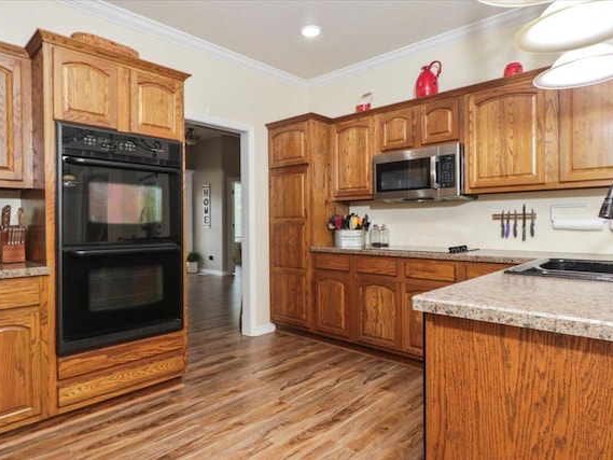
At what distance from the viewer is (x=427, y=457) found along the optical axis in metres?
1.15

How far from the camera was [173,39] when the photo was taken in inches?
126

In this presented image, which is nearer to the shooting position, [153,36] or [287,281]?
[153,36]

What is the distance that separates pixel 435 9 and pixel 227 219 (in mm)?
5807

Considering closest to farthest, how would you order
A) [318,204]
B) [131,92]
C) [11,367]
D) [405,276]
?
[11,367] → [131,92] → [405,276] → [318,204]

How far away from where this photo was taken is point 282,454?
1.90m

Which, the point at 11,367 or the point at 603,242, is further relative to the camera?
the point at 603,242

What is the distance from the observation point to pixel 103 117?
2294 mm

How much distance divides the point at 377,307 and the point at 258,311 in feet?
4.25

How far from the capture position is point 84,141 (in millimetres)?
2192

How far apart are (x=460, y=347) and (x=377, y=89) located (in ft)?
10.7

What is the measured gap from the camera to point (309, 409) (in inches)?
92.2

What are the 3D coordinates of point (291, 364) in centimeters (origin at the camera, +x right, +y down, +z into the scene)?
(-12, 107, 308)

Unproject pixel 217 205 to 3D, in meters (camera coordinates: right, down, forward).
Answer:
(-1.86, -0.51, 8.00)

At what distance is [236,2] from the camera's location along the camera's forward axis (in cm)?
277

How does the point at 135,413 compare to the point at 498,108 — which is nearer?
the point at 135,413

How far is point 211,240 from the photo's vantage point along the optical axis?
8118 mm

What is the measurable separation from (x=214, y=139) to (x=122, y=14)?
17.0 ft

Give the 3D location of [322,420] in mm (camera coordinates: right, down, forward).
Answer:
(90, 1086, 2218)

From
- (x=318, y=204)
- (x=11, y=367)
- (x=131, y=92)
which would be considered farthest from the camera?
(x=318, y=204)

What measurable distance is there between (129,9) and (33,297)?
2141 mm

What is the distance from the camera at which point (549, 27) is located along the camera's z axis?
130 centimetres

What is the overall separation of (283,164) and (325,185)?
18.5 inches
